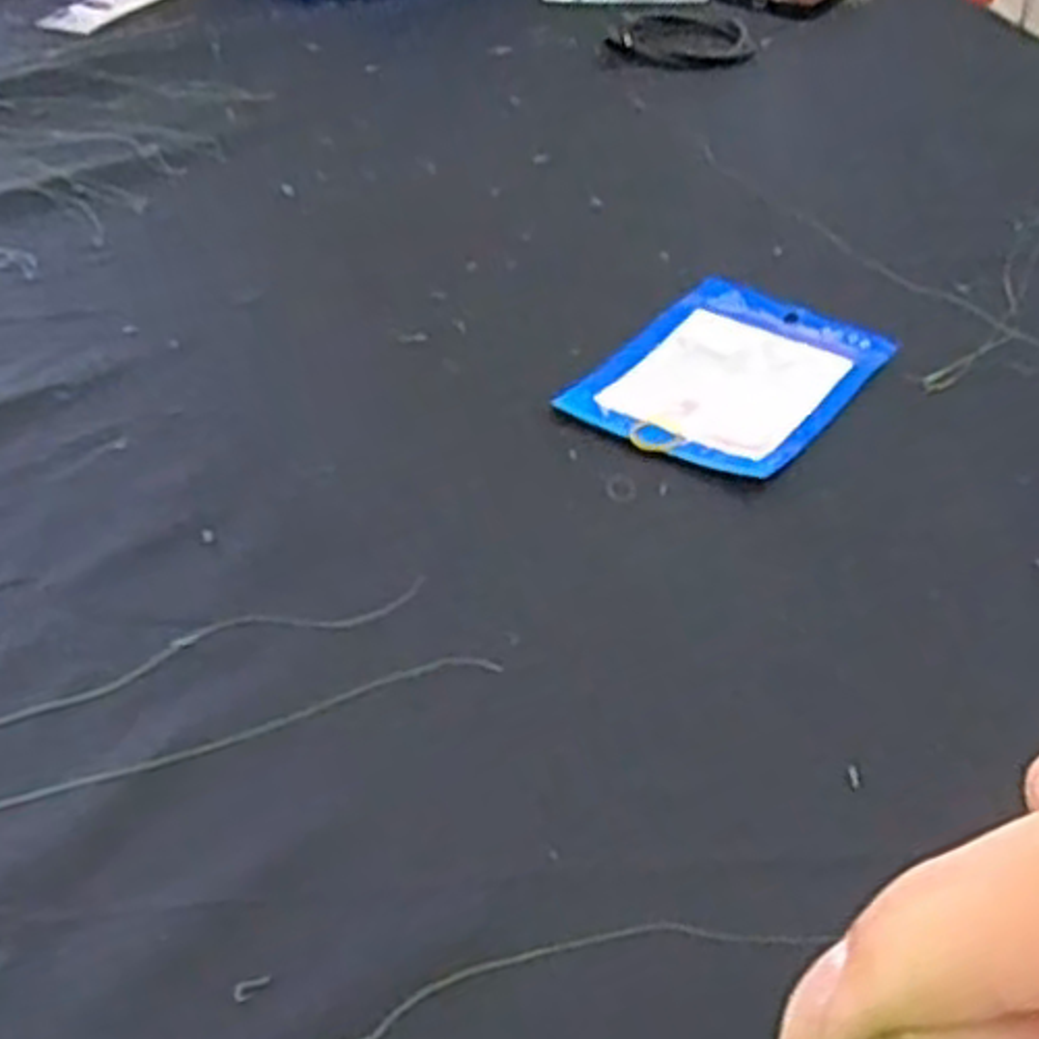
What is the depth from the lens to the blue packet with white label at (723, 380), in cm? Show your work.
Edge pixels: (552, 404), (895, 347)
True size across the line of sight ~ 15.0 cm
Apparent size = sqrt((895 - 552)**2 + (404 - 347)**2) = 348 px
Focal length ~ 1340 px
Depth = focal length * true size / apparent size = 1340 * 15.0 / 348 = 57.8 cm
